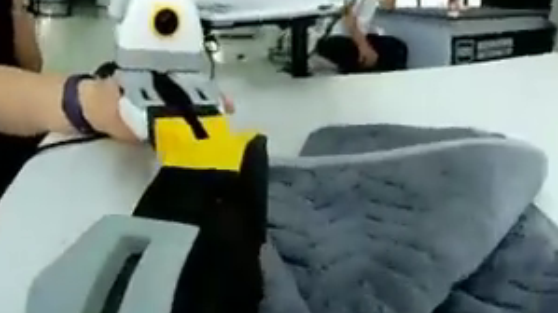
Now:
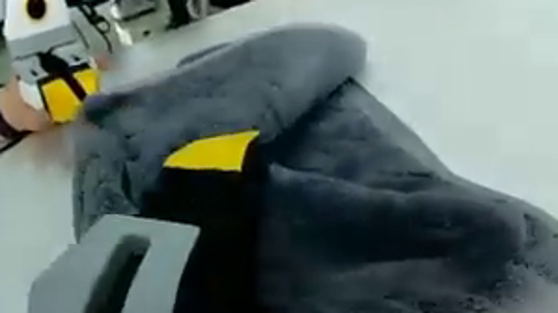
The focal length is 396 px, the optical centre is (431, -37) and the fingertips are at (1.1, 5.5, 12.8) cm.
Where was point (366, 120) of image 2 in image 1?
out of view
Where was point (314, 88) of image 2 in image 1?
[514, 215]
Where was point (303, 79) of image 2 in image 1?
[508, 203]
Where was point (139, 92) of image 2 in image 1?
[288, 169]
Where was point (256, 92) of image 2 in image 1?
[466, 218]
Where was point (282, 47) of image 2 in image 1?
[492, 166]
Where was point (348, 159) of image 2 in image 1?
[550, 298]
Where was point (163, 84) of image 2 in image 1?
[324, 170]
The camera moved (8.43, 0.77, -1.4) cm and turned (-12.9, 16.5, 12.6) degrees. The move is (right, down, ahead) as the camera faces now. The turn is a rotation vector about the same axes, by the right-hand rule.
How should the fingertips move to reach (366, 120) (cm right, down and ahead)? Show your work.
Same point in image 1: out of view, so can't triangulate
Depth ≈ 22.5 cm
Right of the camera ≈ -4.0 cm
Down from the camera ≈ 9.6 cm
Offset = (right, down, depth) − fingertips = (-4.0, 9.6, 22.5) − (1.1, 5.5, 12.8) = (-5.1, 4.1, 9.7) cm
Between the fingers? no
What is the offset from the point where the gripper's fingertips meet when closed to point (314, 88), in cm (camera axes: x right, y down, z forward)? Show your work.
Same point in image 1: (514, 215)
Lens distortion: too large to triangulate
Depth ≈ 22.3 cm
Right of the camera ≈ -7.1 cm
Down from the camera ≈ 7.6 cm
Offset = (right, down, depth) − fingertips = (-7.1, 7.6, 22.3) − (1.1, 5.5, 12.8) = (-8.2, 2.1, 9.5) cm
Between the fingers? no
